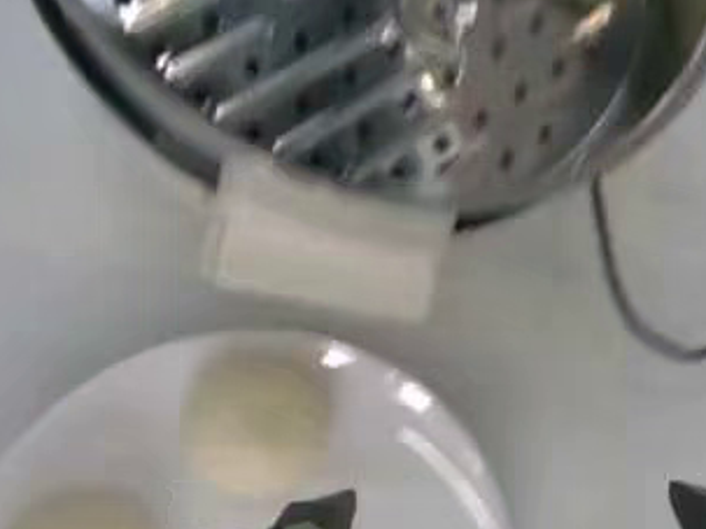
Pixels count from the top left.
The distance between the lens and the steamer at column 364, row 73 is thirty-five centimetres.
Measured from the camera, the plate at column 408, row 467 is forty-seven centimetres away.
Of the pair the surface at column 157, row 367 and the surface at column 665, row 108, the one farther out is the surface at column 157, row 367.
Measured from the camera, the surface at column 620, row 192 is fifty-three centimetres away.
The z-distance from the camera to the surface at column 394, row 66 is thirty-five centimetres.
